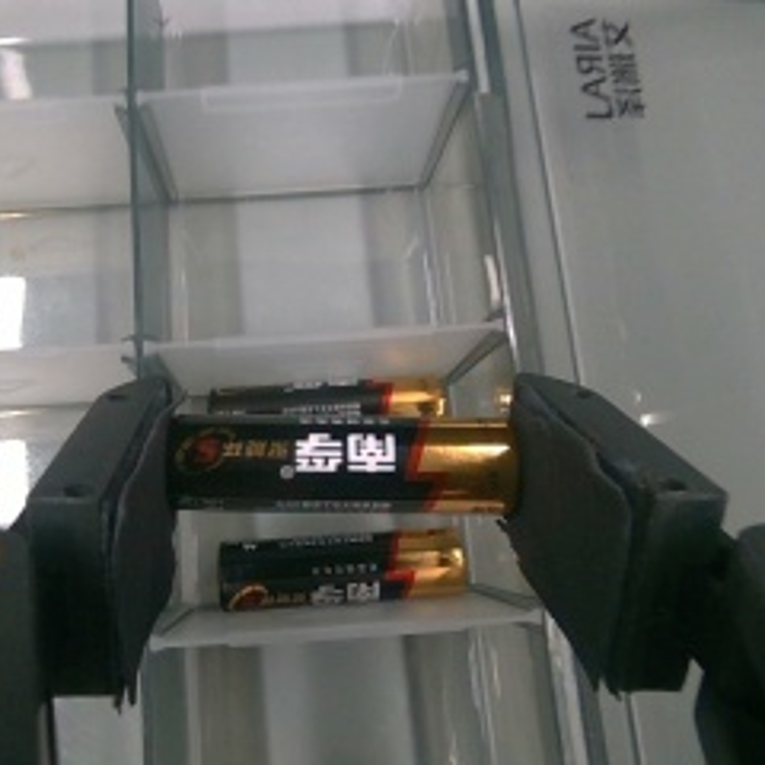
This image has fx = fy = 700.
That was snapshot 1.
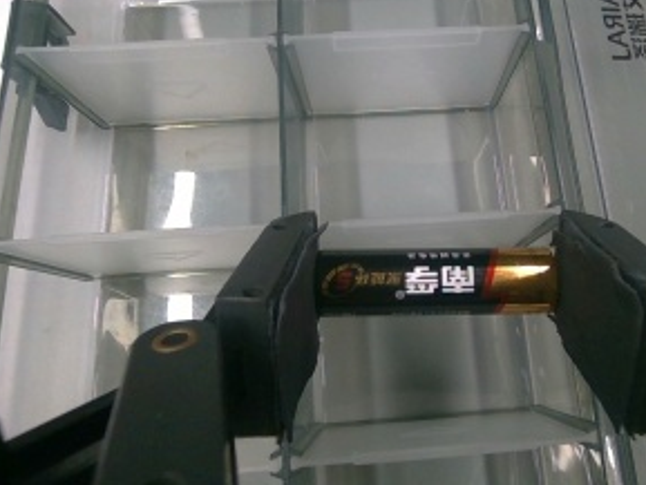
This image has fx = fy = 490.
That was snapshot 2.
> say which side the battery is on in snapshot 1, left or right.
Left.
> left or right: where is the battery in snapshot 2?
Right.
